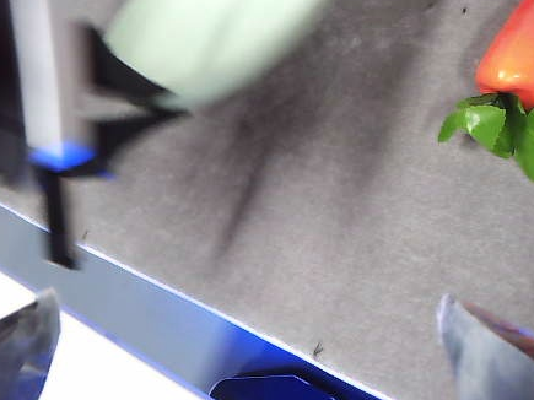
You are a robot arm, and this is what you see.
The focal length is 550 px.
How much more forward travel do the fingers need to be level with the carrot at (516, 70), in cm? 19.9
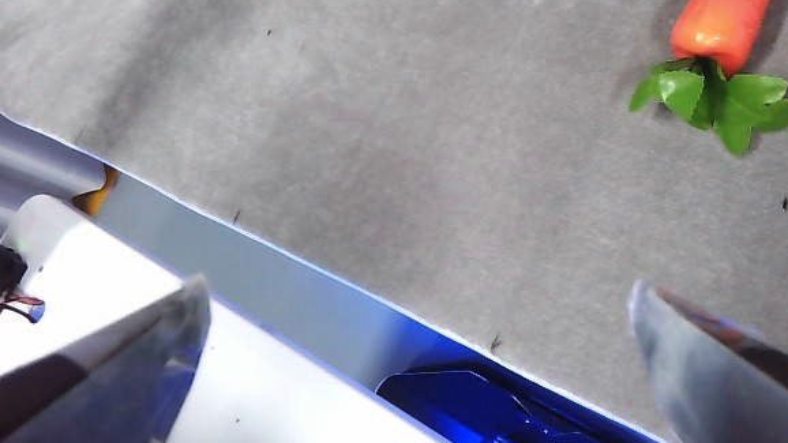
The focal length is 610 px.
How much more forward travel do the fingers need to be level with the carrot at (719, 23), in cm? 20.2
